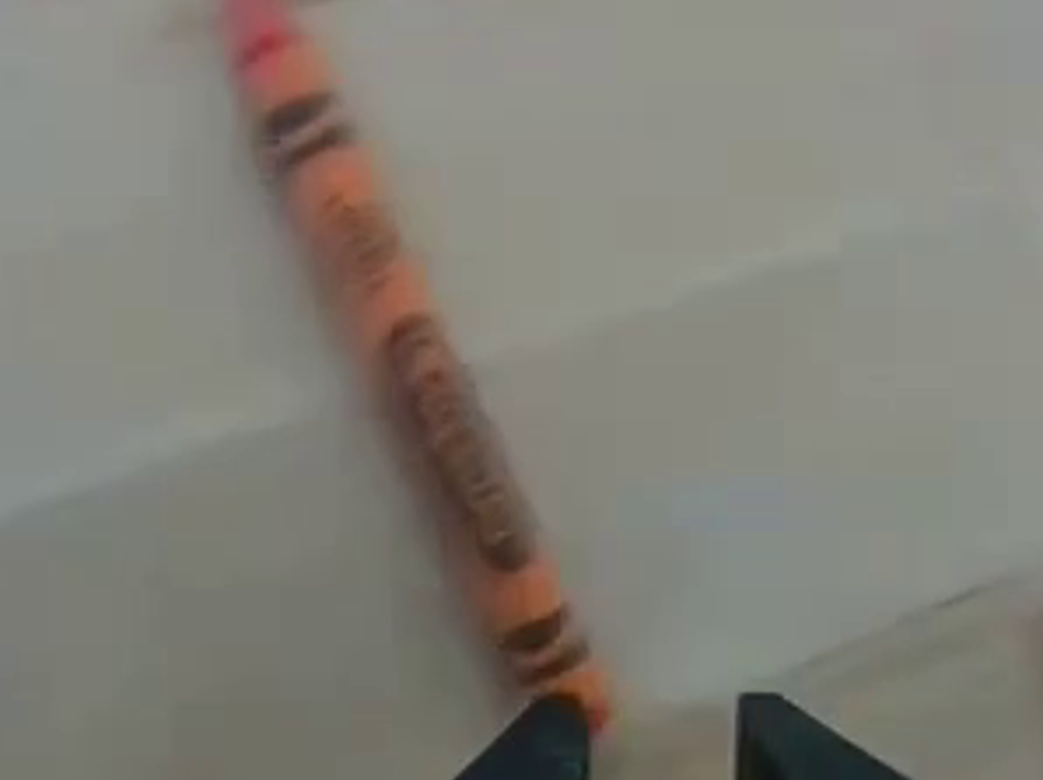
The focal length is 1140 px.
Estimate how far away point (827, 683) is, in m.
0.14
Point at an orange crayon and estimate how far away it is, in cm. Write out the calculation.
Location: (393, 372)
Edges: (362, 366), (445, 329)
Size in the image = √((445 - 362)² + (366 - 329)²) = 91 px
Real size ≈ 1.0 cm
Depth = focal length × real size / size in the image = 1140 × 1.0 / 91 = 12.5 cm
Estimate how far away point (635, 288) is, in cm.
13.9
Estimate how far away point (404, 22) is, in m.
0.13
